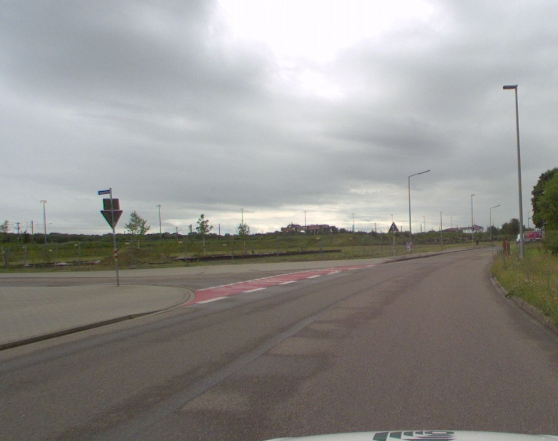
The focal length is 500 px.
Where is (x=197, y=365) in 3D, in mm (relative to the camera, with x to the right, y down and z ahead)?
(-881, 1685, 6167)

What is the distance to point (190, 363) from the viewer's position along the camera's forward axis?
20.9ft

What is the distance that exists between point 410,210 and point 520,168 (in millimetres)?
32196

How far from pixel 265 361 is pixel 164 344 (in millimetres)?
2073

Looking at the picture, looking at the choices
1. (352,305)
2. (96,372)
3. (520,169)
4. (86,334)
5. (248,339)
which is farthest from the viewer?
(520,169)

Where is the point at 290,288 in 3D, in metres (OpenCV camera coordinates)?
(0.47, 2.10, 15.73)

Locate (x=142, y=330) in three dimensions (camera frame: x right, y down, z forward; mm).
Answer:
(-2193, 1879, 9319)

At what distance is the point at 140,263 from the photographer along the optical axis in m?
41.4

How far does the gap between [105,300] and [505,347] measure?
1121 centimetres

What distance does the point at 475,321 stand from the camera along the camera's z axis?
803cm

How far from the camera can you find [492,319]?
815 centimetres

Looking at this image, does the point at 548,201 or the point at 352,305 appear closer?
the point at 352,305

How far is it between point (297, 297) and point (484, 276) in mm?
7824

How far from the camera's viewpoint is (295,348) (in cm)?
678

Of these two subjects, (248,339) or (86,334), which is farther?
(86,334)

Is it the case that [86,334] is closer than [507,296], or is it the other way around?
[86,334]

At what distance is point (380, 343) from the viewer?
22.4 feet

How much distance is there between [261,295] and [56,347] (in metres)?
6.66

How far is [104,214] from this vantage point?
71.6 ft

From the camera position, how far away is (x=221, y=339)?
7890 mm

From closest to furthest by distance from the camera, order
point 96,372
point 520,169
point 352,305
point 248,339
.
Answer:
1. point 96,372
2. point 248,339
3. point 352,305
4. point 520,169

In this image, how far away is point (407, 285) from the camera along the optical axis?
49.9 ft

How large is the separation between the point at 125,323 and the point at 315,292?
566cm
